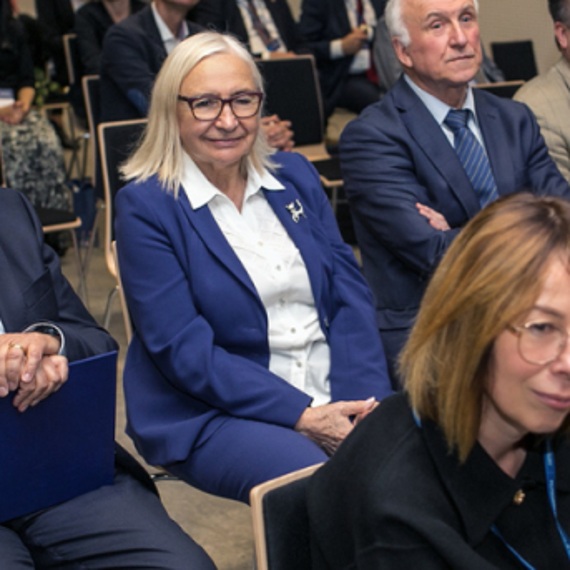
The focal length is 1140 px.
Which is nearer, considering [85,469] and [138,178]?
[85,469]

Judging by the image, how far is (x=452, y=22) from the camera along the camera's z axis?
3255 millimetres

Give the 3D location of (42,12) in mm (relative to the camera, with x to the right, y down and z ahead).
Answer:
(-1644, -1849, 7814)

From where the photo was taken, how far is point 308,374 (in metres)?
2.66

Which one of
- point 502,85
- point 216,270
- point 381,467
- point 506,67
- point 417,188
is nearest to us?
point 381,467

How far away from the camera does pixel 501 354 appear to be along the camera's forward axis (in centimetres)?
143

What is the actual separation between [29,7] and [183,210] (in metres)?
9.68

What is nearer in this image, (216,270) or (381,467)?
(381,467)

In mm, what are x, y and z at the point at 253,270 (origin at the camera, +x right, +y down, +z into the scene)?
(-71, -34, 2601)

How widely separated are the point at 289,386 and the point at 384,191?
2.78 ft

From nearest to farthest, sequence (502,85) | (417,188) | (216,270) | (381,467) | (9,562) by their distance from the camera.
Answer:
(381,467) → (9,562) → (216,270) → (417,188) → (502,85)

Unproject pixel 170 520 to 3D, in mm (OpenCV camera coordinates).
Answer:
(-215, 443, 2160)

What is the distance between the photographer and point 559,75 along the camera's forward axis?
144 inches

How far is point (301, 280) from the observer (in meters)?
2.66

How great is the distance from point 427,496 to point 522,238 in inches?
13.3

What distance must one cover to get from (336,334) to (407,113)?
0.85 meters

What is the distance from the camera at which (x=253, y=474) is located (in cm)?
233

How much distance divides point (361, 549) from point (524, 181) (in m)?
2.13

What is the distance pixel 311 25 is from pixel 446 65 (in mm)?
3945

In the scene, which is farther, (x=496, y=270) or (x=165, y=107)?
(x=165, y=107)

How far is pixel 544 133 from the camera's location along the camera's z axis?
3.56 metres

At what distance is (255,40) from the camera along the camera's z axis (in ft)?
22.4

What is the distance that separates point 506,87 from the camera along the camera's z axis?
4.91 metres
